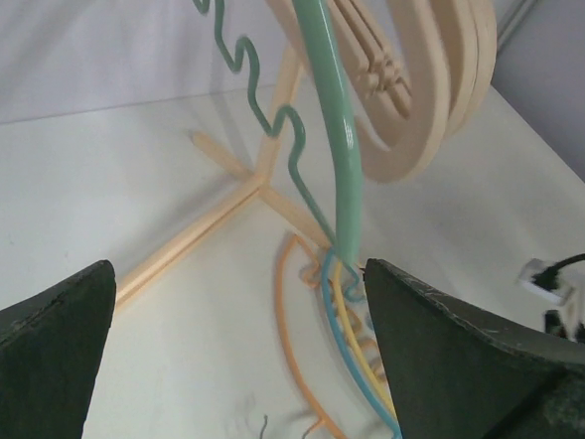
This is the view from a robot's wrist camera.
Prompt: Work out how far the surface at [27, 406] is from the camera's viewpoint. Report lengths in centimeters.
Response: 8.4 cm

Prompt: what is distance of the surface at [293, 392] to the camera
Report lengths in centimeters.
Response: 49.6 cm

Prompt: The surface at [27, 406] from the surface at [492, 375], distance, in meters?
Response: 0.091 m

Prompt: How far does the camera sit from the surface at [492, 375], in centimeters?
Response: 7.8 cm

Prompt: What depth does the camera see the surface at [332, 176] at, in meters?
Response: 0.695 m

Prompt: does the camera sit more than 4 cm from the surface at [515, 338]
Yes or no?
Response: yes

